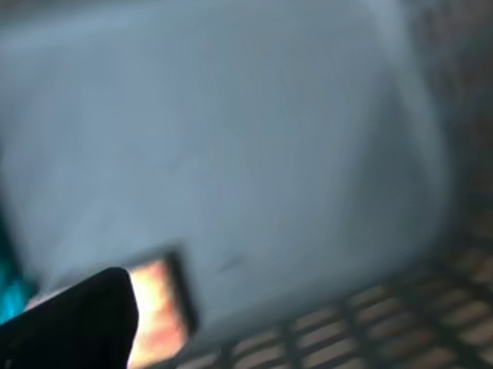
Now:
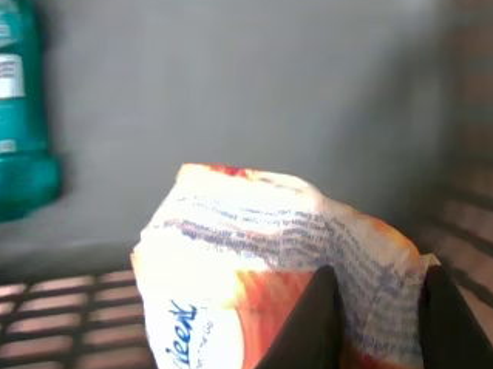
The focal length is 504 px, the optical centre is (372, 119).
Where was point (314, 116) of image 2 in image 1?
[297, 159]
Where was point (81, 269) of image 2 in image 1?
out of view
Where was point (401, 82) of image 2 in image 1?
[385, 94]
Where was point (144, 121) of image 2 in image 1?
[112, 216]
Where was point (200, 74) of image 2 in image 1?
[158, 150]
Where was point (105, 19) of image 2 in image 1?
[43, 120]
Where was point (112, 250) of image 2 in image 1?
hidden
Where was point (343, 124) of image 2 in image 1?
[332, 158]
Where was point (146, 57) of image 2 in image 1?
[95, 148]
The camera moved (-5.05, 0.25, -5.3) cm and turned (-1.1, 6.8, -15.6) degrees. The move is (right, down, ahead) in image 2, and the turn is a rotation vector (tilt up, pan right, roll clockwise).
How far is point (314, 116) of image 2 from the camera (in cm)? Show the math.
Same point in image 1: (297, 159)
Lens distortion: small
With the camera's turn undone = (297, 159) rotated by (1.1, -6.8, 15.6) degrees = (228, 120)
Disparity in x = 228 - 314 = -86 px
Pixels from centre = 228 - 372 = -144 px
Depth = (focal length · move right - pixels from centre · move ahead) / disparity = (504 · (-5.05) - (-144) · (-5.3)) / (-86) = (-2545.2 - 763.2) / (-86) = -3308.4 / (-86) = 38.5 cm
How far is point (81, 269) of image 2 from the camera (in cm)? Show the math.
Same point in image 1: out of view, so can't triangulate
Depth by eye ≈ 32.5 cm
